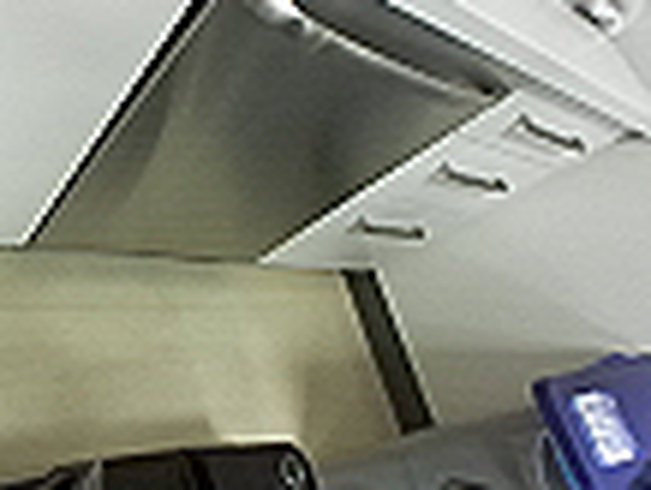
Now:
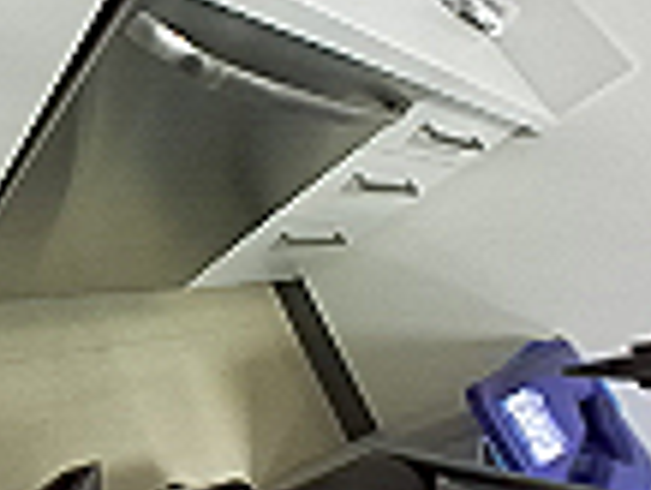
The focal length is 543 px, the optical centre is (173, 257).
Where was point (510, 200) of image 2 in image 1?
[610, 207]
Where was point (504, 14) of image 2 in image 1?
[624, 10]
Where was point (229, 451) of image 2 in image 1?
[281, 425]
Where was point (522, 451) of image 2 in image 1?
[587, 450]
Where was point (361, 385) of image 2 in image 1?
[424, 384]
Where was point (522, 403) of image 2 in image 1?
[593, 402]
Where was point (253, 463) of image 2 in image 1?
[304, 438]
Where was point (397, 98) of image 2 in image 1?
[493, 84]
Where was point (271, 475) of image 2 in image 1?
[318, 454]
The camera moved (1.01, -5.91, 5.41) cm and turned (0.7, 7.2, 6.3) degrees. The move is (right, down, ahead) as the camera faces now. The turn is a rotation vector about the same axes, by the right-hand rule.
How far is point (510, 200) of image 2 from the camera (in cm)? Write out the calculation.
In image 1: (610, 207)
Lens distortion: small
With the camera's turn undone = (610, 207) rotated by (-0.7, -7.2, -6.3) degrees = (500, 178)
Disparity in y = 178 − 200 = -22 px
Pixels from centre = 178 − 257 = -79 px
Depth = (focal length × move down − pixels from centre × move ahead) ÷ disparity = (543 × (-5.91) − (-79) × 5.41) ÷ (-22) = (-3209.13 − (-427.39)) ÷ (-22) = -2781.74 ÷ (-22) = 126.4 cm
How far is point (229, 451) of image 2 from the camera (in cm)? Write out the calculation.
In image 1: (281, 425)
Lens distortion: small
With the camera's turn undone = (281, 425) rotated by (-0.7, -7.2, -6.3) degrees = (230, 420)
Disparity in y = 420 − 451 = -31 px
Pixels from centre = 420 − 257 = 163 px
Depth = (focal length × move down − pixels from centre × move ahead) ÷ disparity = (543 × (-5.91) − 163 × 5.41) ÷ (-31) = (-3209.13 − 881.83) ÷ (-31) = -4090.96 ÷ (-31) = 132.0 cm
